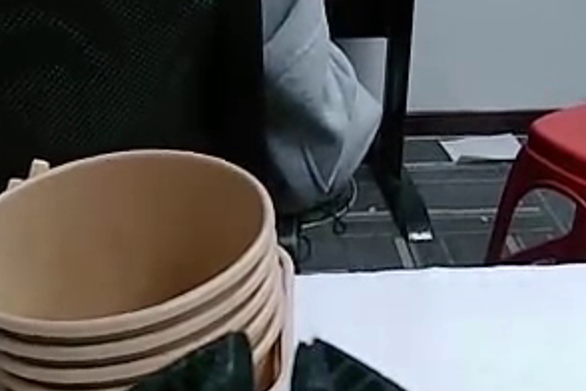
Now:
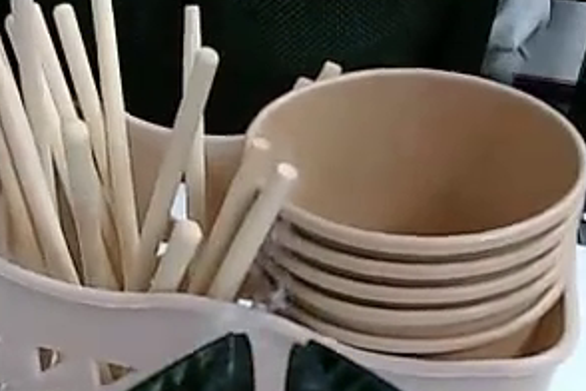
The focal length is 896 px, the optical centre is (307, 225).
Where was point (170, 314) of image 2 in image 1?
out of view
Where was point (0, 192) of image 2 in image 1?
out of view
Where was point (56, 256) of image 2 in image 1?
out of view
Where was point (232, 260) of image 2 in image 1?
out of view
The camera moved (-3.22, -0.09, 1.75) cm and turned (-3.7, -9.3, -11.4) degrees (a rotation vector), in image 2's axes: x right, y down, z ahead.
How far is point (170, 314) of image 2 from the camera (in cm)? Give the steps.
In image 1: out of view, so can't triangulate
Depth ≈ 18.7 cm
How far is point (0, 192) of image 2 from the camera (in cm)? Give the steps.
In image 1: out of view, so can't triangulate
Depth ≈ 22.5 cm
